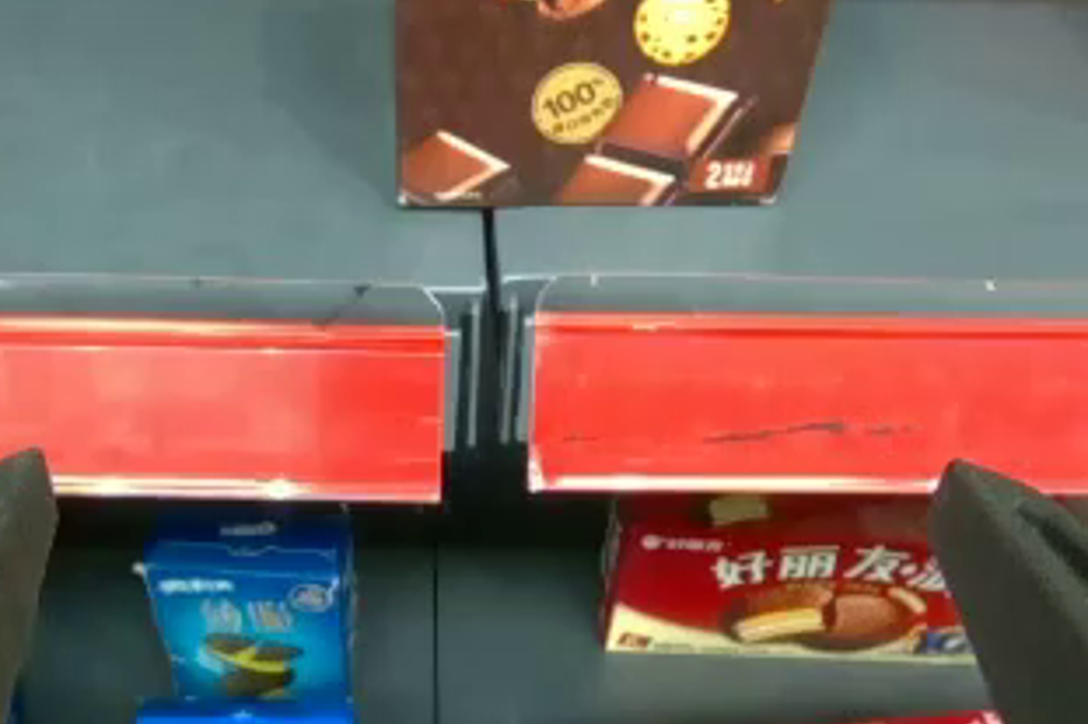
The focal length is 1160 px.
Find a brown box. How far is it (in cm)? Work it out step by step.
Position in the image: (617, 47)
Endpoints: (397, 54), (816, 54)
Size in the image = 816 − 397 = 419 px
Actual size ≈ 8.7 cm
Distance from the camera = focal length × actual size ÷ size in the image = 1160 × 8.7 ÷ 419 = 24.1 cm
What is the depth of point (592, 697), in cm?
64.4
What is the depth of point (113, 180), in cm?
28.1
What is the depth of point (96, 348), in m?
0.252
